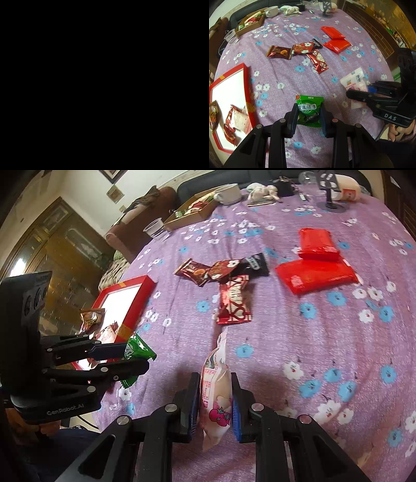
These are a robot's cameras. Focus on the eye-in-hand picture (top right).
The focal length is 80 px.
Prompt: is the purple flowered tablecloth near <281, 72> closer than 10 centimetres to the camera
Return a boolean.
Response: false

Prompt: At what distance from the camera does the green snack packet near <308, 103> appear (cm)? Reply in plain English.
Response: The z-distance from the camera to the green snack packet near <308, 103> is 11.4 centimetres.

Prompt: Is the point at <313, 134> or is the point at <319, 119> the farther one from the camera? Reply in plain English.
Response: Measured from the camera, the farther of the point at <313, 134> and the point at <319, 119> is the point at <313, 134>.

